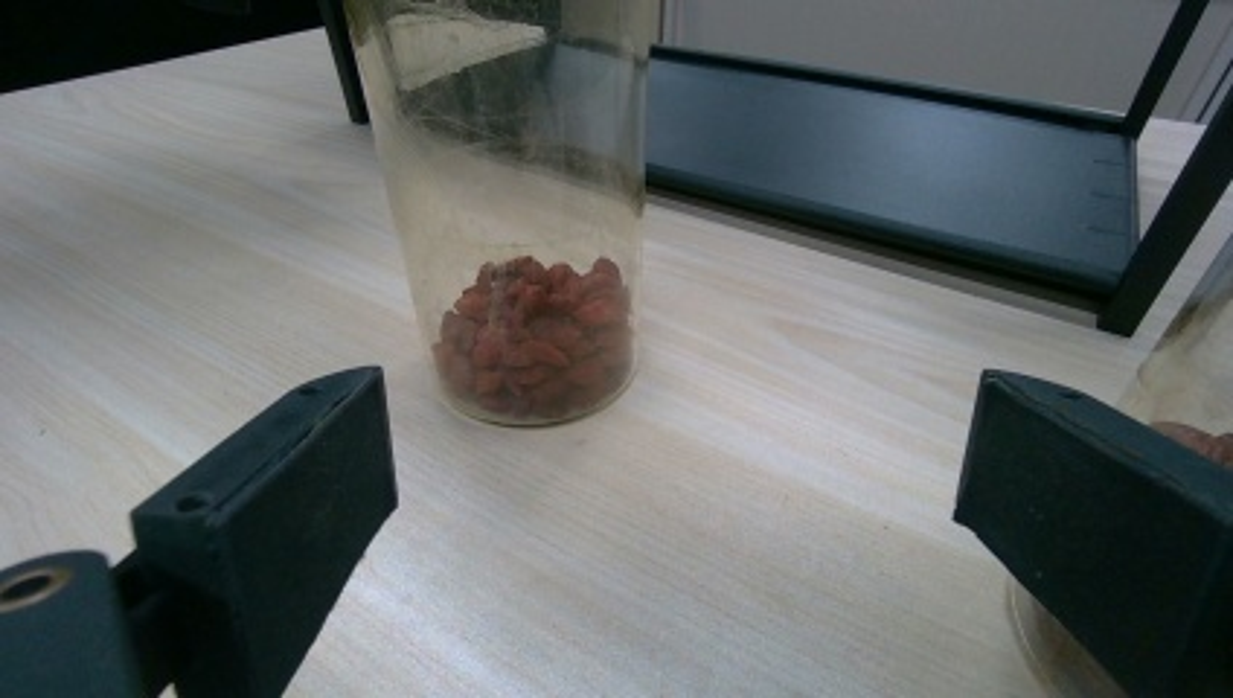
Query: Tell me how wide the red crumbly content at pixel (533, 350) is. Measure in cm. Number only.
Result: 5.3
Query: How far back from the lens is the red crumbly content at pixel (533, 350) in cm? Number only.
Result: 16.4
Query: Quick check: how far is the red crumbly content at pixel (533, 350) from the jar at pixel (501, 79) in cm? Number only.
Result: 6.6
